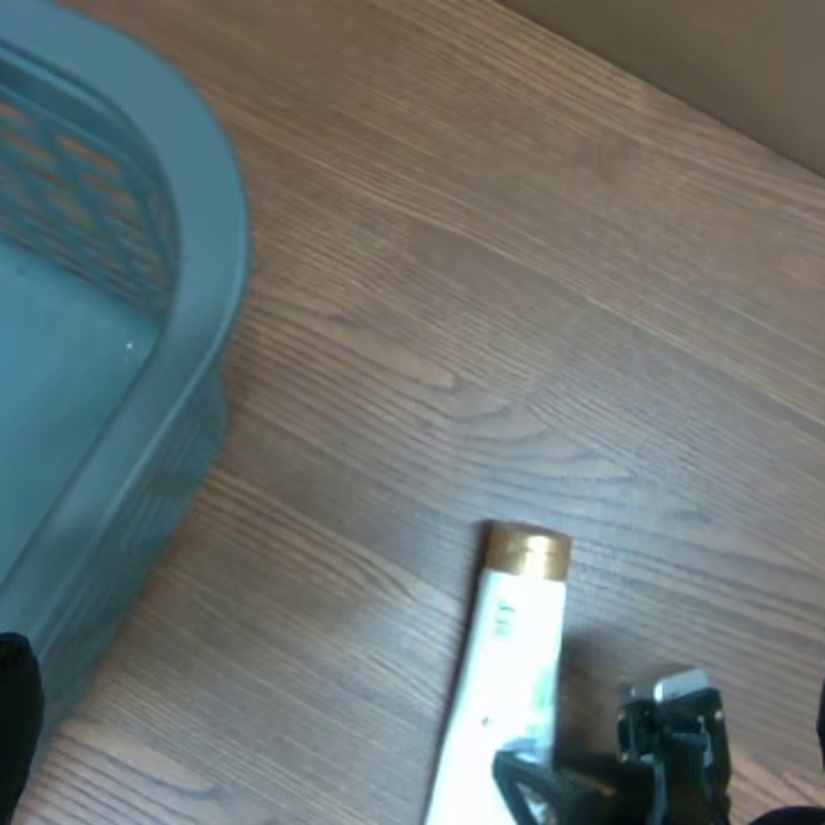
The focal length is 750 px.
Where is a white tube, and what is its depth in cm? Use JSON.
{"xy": [503, 709], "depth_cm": 42.1}
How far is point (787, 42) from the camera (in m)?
0.445
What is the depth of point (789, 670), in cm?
46.4
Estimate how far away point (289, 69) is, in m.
0.501
